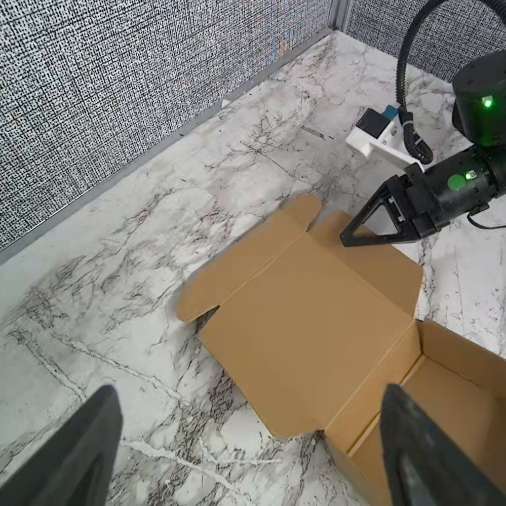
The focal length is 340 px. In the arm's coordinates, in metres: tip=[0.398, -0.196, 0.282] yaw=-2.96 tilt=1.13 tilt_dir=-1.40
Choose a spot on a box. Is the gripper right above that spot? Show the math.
Box: pixel (315, 334)
Going straight down, the gripper lands at: (237, 461)
Offset right in the picture ≈ 0.073 m
Offset up in the picture ≈ 0.090 m
Picture right, in the arm's axes = (cos(yaw), sin(yaw)) = (cos(-2.96), sin(-2.96)) = (-0.984, -0.181)
Picture up, in the arm's axes = (-sin(yaw), cos(yaw)) = (0.181, -0.984)
Move = offset right · picture right + offset up · picture up = 0.073 · (-0.984, -0.181) + 0.090 · (0.181, -0.984) = (-0.056, -0.102) m
New position = tip + move = (0.398, -0.196) + (-0.056, -0.102) = (0.342, -0.298) m
Length of the move = √((-0.056)² + (-0.102)²) = 0.116 m
Lined up (within 0.02 m)? 0.116 ≥ 0.02, so no
